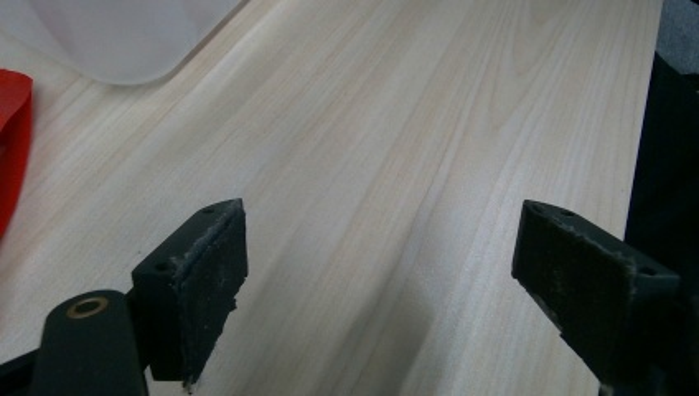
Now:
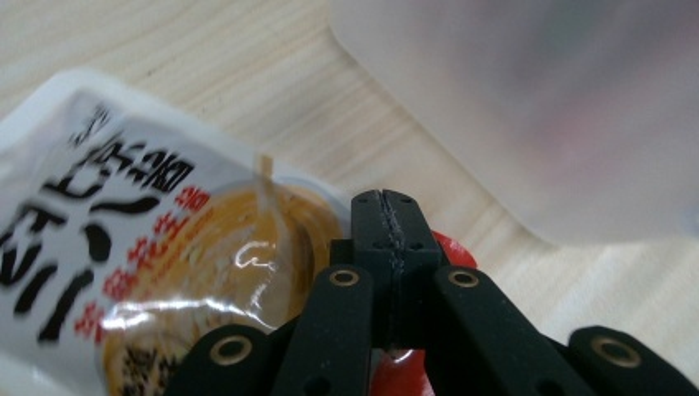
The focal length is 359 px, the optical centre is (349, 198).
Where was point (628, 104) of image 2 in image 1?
out of view
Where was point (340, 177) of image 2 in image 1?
out of view
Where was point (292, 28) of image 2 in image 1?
out of view
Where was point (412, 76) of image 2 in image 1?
out of view
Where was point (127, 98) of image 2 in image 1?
out of view
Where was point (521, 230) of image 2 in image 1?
[114, 88]
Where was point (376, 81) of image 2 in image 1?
out of view
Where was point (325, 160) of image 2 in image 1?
out of view
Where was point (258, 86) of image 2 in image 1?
out of view
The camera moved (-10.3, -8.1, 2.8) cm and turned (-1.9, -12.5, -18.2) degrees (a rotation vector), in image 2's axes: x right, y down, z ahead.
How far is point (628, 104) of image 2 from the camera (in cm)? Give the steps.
Same point in image 1: out of view, so can't triangulate
Depth ≈ 9.8 cm
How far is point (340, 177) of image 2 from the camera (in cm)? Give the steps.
Same point in image 1: out of view, so can't triangulate
Depth ≈ 12.6 cm
